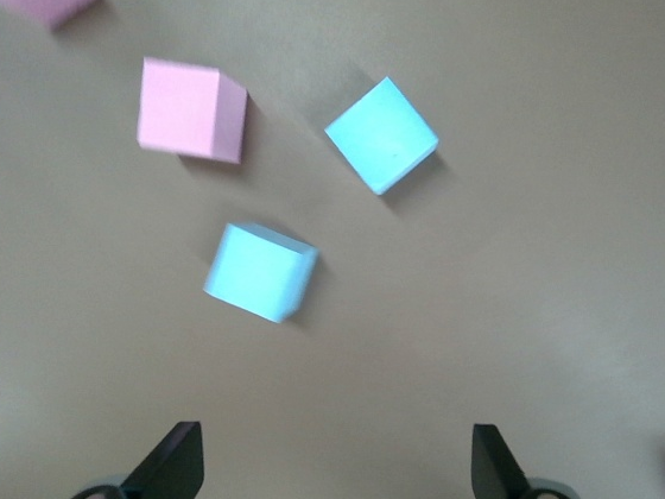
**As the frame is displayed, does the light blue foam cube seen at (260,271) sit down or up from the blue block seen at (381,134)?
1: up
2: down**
2: down

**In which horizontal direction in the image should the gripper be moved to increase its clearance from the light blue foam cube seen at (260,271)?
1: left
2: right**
2: right

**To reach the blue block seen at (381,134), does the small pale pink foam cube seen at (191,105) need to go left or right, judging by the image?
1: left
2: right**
2: right

